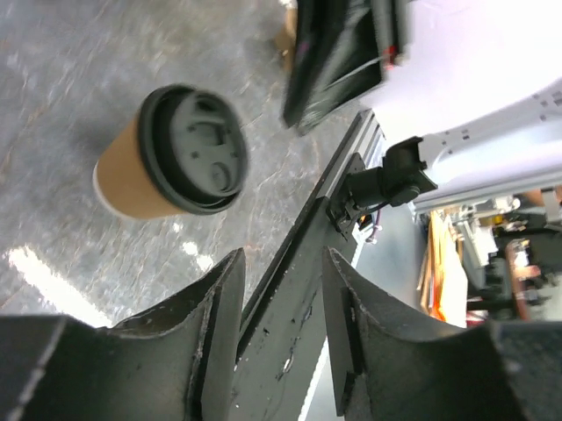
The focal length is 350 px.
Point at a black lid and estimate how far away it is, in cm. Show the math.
Location: (196, 153)
Opposite edges: (174, 86), (213, 213)
Span in the image = sqrt((213 - 174)^2 + (213 - 86)^2) = 133 px
True span ≈ 8.5 cm
Depth = focal length * true span / span in the image = 350 * 8.5 / 133 = 22.4 cm
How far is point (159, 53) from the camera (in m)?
0.345
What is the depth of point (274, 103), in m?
0.493
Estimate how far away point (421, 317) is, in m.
0.077
